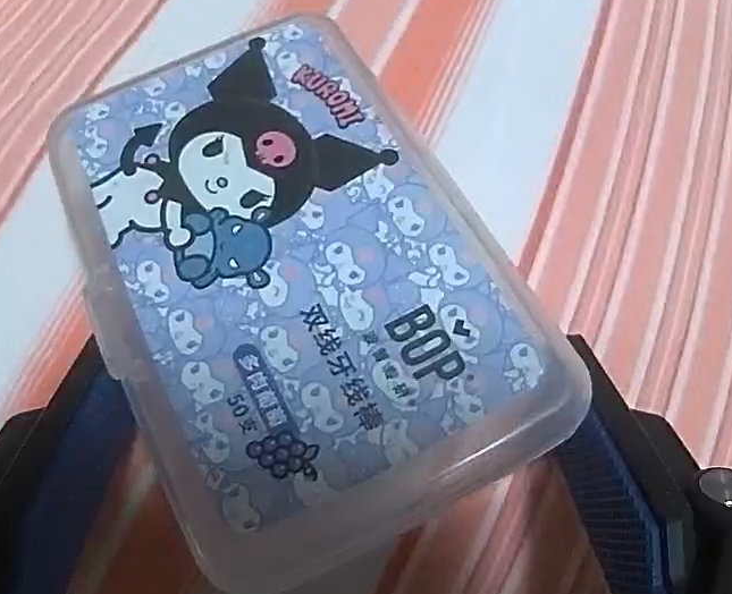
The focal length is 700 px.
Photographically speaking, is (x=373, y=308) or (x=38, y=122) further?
(x=38, y=122)

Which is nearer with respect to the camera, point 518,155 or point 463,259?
point 463,259

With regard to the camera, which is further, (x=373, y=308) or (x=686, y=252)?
(x=686, y=252)

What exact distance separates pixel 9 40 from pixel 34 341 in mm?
91

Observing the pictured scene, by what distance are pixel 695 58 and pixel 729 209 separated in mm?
41

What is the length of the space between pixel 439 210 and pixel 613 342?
0.050 meters

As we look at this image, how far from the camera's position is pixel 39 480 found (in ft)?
0.258

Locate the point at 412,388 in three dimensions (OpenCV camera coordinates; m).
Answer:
(0.006, 0.013, 0.095)

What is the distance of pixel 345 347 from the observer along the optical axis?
98 millimetres

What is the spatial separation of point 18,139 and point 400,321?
4.53 inches

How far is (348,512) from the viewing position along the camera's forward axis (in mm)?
89

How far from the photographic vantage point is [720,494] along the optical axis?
78 mm

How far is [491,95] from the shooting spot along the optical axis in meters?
0.151

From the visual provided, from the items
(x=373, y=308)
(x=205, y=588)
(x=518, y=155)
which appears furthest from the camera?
(x=518, y=155)

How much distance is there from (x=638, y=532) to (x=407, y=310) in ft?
0.145

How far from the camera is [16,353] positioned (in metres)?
0.137

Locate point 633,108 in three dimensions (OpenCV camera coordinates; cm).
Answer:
(6.2, -4.1, 14.7)

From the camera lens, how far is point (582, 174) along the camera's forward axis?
143mm

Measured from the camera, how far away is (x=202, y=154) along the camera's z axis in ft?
0.368

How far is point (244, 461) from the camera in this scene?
0.092 meters

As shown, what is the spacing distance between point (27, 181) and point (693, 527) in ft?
0.498

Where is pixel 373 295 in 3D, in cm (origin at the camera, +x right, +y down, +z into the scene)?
(0.1, 0.0, 10.0)

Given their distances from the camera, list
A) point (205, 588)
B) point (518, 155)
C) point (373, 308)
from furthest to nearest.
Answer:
point (518, 155) → point (205, 588) → point (373, 308)
